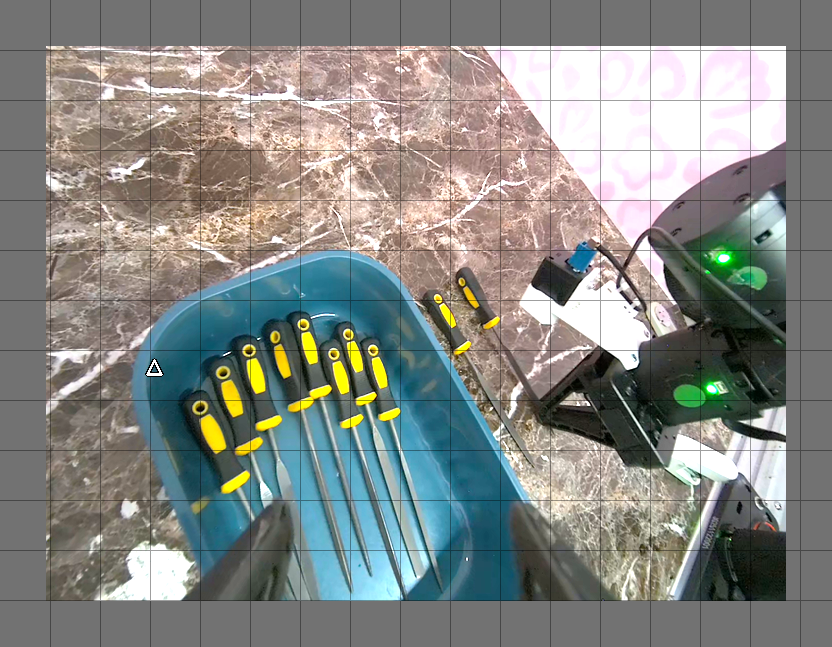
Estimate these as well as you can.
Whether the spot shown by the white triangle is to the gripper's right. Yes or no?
No.

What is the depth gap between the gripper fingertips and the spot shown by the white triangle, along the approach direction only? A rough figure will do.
0.09 m.

